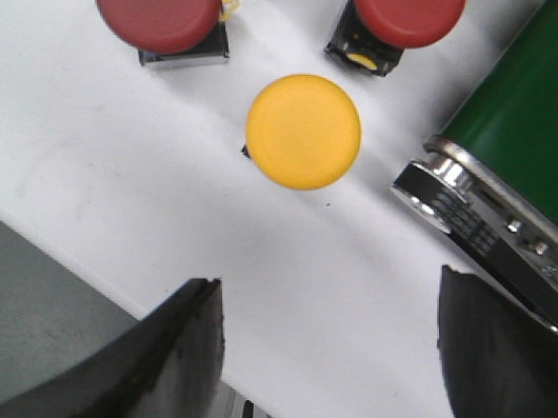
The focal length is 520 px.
Prompt: Please estimate how far the red button near (x=161, y=5) lies from the yellow button near (x=303, y=124).
Response: 2.3 inches

Prompt: Across, is the yellow button near (x=303, y=124) bigger than 0.7 inches?
Response: yes

